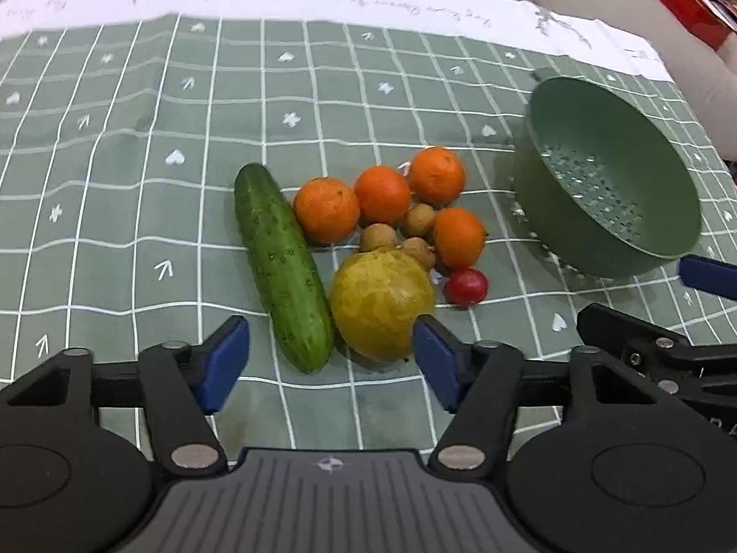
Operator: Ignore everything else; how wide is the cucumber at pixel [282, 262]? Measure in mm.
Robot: It measures about 38 millimetres.
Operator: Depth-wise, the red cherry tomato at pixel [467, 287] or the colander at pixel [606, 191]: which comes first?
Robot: It's the red cherry tomato.
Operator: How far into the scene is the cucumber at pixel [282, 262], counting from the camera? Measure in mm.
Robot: Depth: 272 millimetres.
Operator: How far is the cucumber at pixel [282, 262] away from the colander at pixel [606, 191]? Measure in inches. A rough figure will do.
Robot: I get 14 inches.
